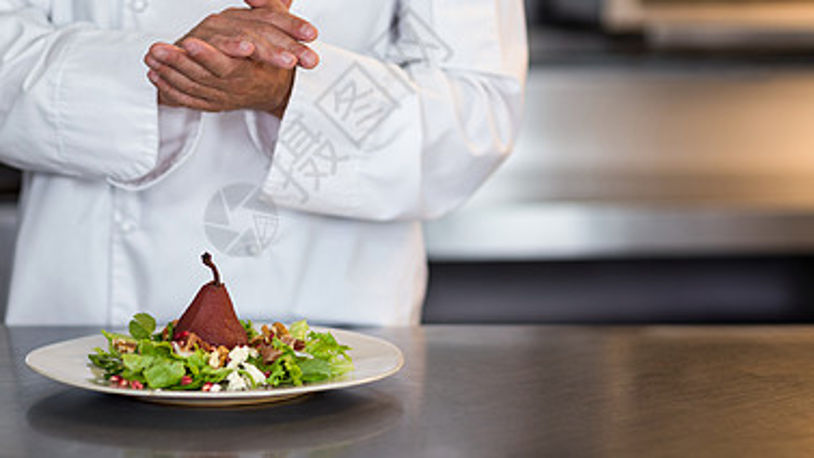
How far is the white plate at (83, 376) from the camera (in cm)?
156.5
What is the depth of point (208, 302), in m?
1.561
